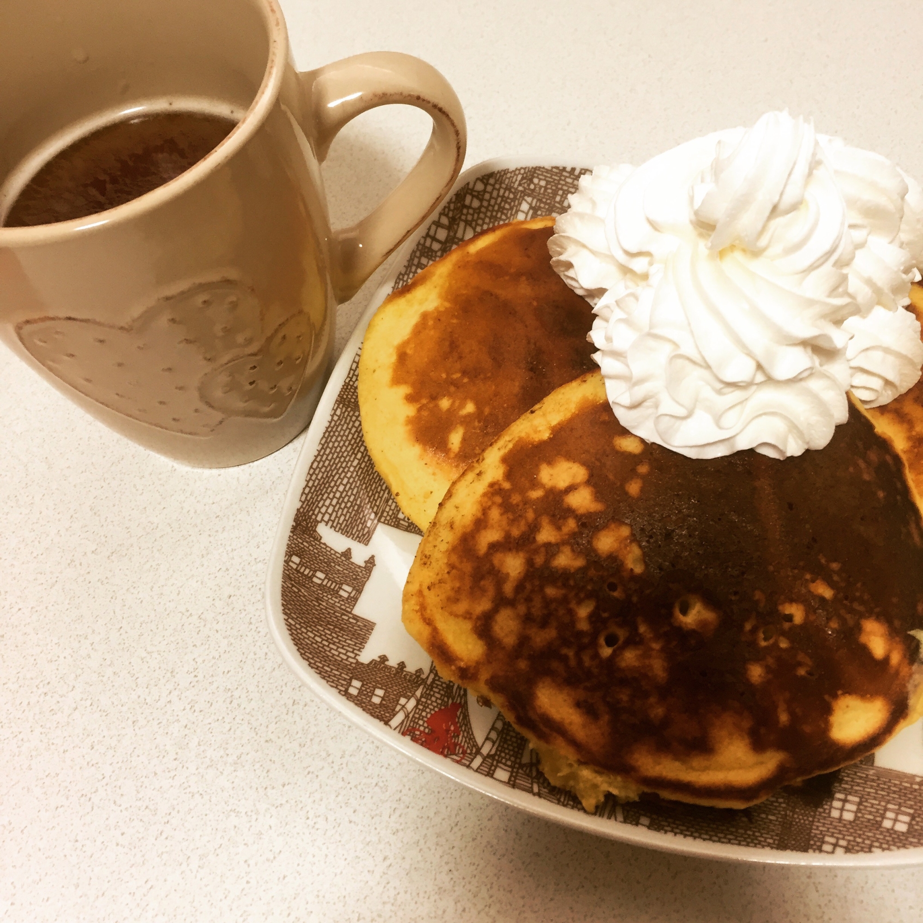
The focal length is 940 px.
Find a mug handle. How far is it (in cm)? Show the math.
Position in the image: (418, 184)
Opposite edges: (348, 299), (388, 51)
Size in pixels = sqrt((388 - 348)^2 + (299 - 51)^2) = 251 px
Actual size: about 6.0 cm
Distance = focal length * actual size / size in pixels = 940 * 6.0 / 251 = 22.5 cm
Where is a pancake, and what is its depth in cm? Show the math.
Position in the image: (467, 359)
Opposite edges: (384, 478), (553, 218)
Size in pixels = sqrt((553 - 384)^2 + (478 - 218)^2) = 310 px
Actual size: about 8.2 cm
Distance = focal length * actual size / size in pixels = 940 * 8.2 / 310 = 24.9 cm
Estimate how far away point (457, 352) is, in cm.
24.9
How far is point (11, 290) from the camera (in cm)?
19.0
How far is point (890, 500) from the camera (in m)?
0.227
